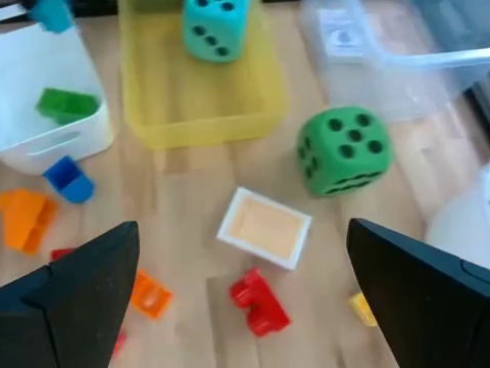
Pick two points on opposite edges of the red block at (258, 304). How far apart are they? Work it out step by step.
Actual size ~ 5.7 cm
Edge pixels: (242, 279), (274, 330)
Size in pixels = sqrt((274 - 242)**2 + (330 - 279)**2) = 60 px
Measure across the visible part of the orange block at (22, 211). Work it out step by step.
Actual size ~ 6.1 cm
Edge pixels: (9, 247), (31, 191)
Size in pixels = sqrt((31 - 9)**2 + (247 - 191)**2) = 60 px
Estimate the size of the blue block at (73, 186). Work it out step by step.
Actual size ~ 5.5 cm
Edge pixels: (54, 163), (85, 200)
Size in pixels = sqrt((85 - 54)**2 + (200 - 163)**2) = 48 px
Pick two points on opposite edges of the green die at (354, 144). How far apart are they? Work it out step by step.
Actual size ~ 10.1 cm
Edge pixels: (299, 162), (387, 135)
Size in pixels = sqrt((387 - 299)**2 + (162 - 135)**2) = 92 px
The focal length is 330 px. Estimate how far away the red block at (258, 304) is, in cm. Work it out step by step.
Distance = focal length * actual size / size in pixels = 330 * 5.7 / 60 = 31.4 cm
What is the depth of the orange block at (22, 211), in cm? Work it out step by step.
Distance = focal length * actual size / size in pixels = 330 * 6.1 / 60 = 33.5 cm
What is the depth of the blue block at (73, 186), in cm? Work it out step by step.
Distance = focal length * actual size / size in pixels = 330 * 5.5 / 48 = 37.8 cm
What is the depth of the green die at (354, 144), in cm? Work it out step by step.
Distance = focal length * actual size / size in pixels = 330 * 10.1 / 92 = 36.2 cm
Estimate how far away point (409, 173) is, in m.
0.426
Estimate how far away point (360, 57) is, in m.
0.474
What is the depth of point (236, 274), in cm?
36.9
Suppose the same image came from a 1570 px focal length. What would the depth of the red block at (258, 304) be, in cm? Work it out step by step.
Distance = focal length * actual size / size in pixels = 1570 * 5.7 / 60 = 149.2 cm
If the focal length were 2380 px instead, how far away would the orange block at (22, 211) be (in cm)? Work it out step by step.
Distance = focal length * actual size / size in pixels = 2380 * 6.1 / 60 = 242.0 cm
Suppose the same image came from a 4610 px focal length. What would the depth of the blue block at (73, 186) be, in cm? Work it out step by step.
Distance = focal length * actual size / size in pixels = 4610 * 5.5 / 48 = 528.2 cm
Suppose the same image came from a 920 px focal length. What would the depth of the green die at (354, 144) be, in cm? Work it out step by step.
Distance = focal length * actual size / size in pixels = 920 * 10.1 / 92 = 101.0 cm
